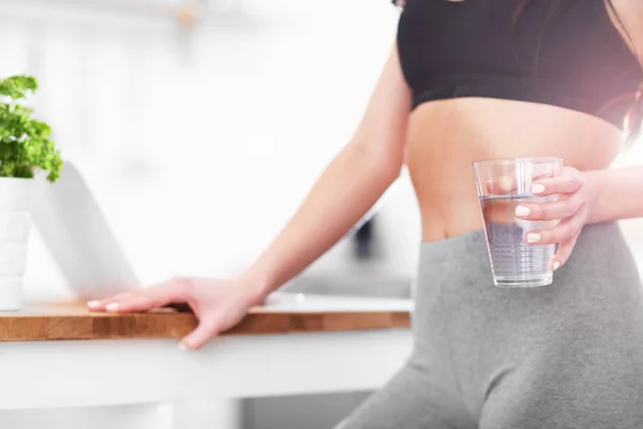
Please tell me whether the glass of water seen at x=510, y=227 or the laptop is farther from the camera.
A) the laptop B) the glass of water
A
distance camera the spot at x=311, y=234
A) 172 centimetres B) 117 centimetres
A
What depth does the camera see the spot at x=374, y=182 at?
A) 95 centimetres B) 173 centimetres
B
